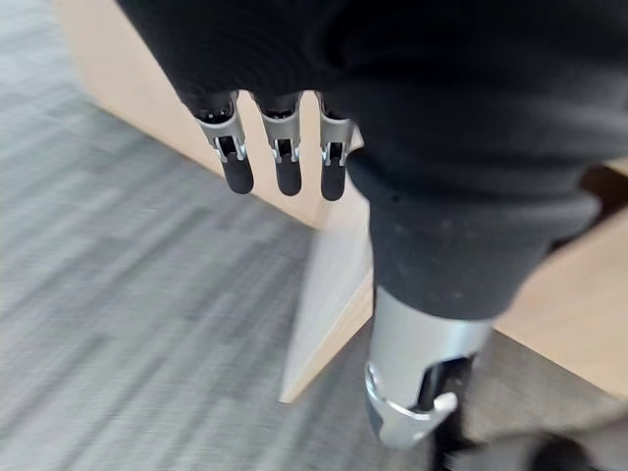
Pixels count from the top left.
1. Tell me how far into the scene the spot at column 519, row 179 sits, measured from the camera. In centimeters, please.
Roughly 4.3 centimeters
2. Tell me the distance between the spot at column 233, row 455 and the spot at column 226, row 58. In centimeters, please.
Roughly 62.5 centimeters
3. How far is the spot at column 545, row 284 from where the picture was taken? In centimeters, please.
Roughly 60.6 centimeters
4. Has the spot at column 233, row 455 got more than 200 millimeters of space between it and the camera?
Yes
